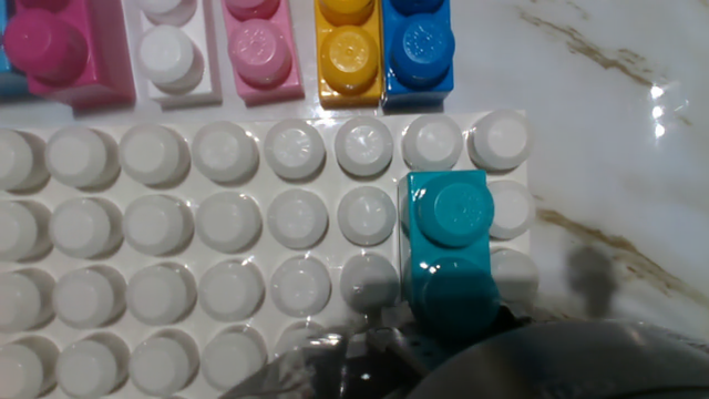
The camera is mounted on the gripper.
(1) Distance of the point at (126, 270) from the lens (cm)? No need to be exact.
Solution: 23 centimeters
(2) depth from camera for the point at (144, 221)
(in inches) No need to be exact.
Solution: 9 inches
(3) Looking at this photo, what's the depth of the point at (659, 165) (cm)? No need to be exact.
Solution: 27 centimeters
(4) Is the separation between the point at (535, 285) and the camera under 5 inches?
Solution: No
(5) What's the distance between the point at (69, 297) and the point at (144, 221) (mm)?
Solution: 47 millimeters
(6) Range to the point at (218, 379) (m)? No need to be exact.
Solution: 0.23 meters
